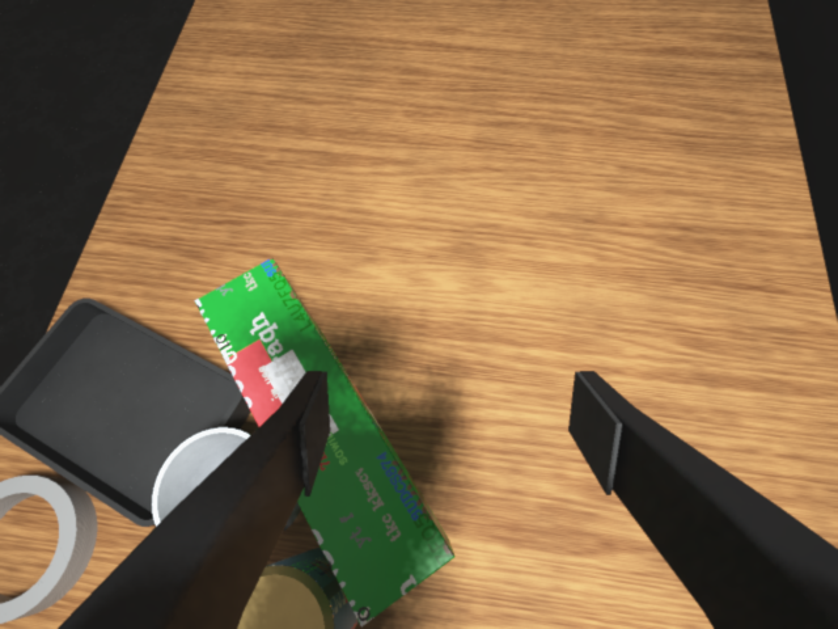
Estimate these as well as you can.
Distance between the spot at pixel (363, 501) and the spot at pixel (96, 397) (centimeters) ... 30.1
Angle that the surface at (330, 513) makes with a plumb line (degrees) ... 90
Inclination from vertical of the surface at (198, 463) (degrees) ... 1
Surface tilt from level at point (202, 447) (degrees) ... 89
